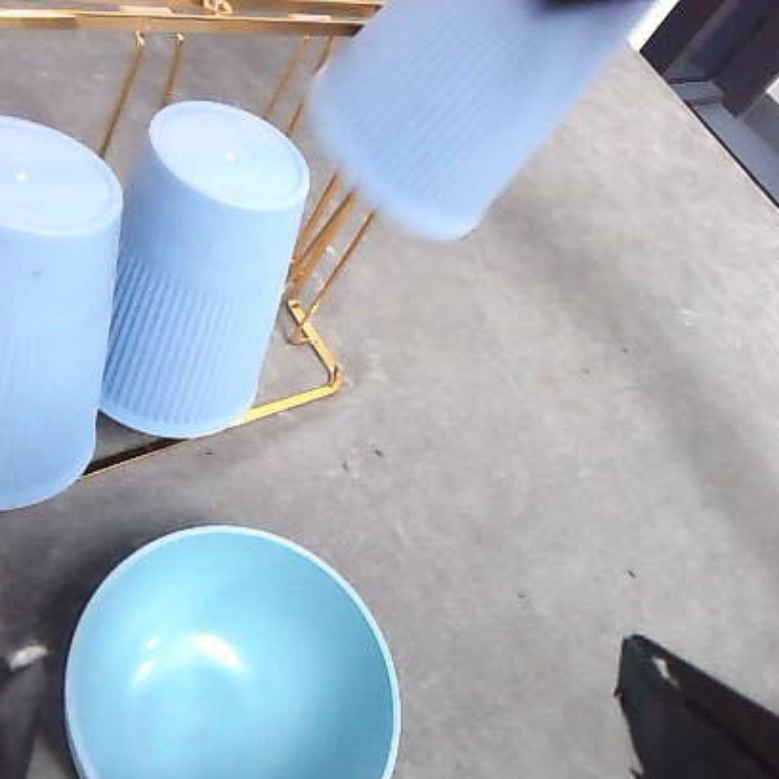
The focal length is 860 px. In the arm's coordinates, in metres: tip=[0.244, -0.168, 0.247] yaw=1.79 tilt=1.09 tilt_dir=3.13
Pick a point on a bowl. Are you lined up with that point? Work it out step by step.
Bowl: at (233, 697)
Spot straight below the gripper: below the picture
Offset right in the picture ≈ 0.044 m
Offset up in the picture ≈ 0.088 m
Picture right, in the arm's axes = (cos(yaw), sin(yaw)) = (cos(1.79), sin(1.79)) = (-0.217, 0.976)
Picture up, in the arm's axes = (-sin(yaw), cos(yaw)) = (-0.976, -0.217)
Move = offset right × picture right + offset up × picture up = 0.044 × (-0.217, 0.976) + 0.088 × (-0.976, -0.217) = (-0.095, 0.024) m
Target = tip + move = (0.244, -0.168) + (-0.095, 0.024) = (0.149, -0.144) m
Length of the move = √((-0.095)² + 0.024²) = 0.098 m
Lined up (within 0.02 m)? 0.098 ≥ 0.02, so no
